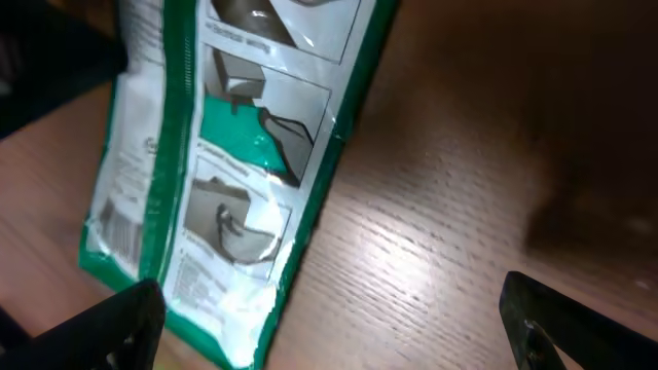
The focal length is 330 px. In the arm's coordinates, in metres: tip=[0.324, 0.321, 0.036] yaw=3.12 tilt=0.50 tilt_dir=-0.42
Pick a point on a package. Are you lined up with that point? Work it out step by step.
Package: at (238, 154)
Going straight down, the gripper lands at: (376, 247)
Error right in the image ≈ -0.067 m
Error up in the image ≈ 0.033 m
Image right, in the arm's axes = (cos(yaw), sin(yaw)) = (cos(3.12), sin(3.12)) = (-1.000, 0.022)
Image up, in the arm's axes = (-sin(yaw), cos(yaw)) = (-0.022, -1.000)
Move = error right × image right + error up × image up = -0.067 × (-1.000, 0.022) + 0.033 × (-0.022, -1.000) = (0.066, -0.034) m
Target = tip + move = (0.324, 0.321) + (0.066, -0.034) = (0.390, 0.287) m
Distance to move = √(0.066² + (-0.034)²) = 0.074 m
Lined up (within 0.02 m)? 0.074 ≥ 0.02, so no
